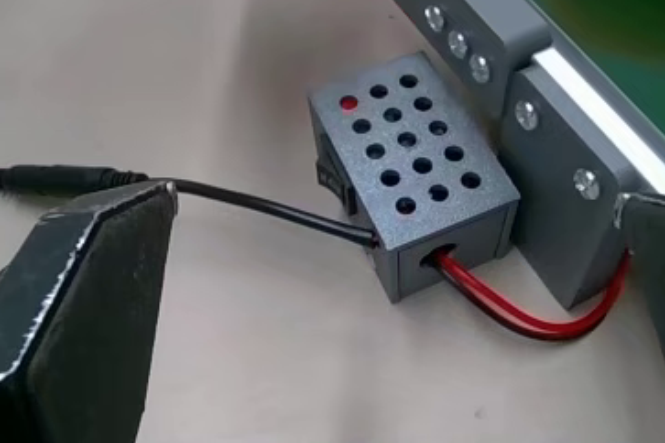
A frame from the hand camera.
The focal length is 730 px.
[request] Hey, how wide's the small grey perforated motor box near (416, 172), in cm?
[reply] about 4.4 cm
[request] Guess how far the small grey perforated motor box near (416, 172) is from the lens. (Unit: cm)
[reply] about 19.5 cm
